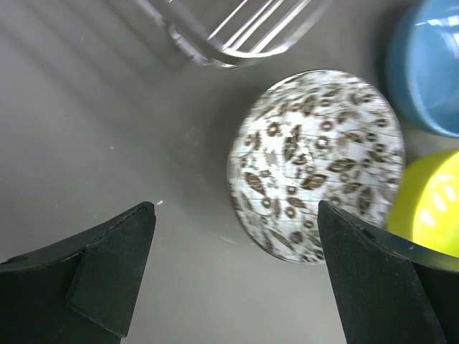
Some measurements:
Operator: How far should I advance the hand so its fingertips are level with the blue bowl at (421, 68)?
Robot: Approx. 13.8 centimetres
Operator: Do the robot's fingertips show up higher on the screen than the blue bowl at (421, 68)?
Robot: No
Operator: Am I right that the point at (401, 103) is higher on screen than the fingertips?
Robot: Yes
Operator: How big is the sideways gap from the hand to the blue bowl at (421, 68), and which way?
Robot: Right: 15.6 centimetres
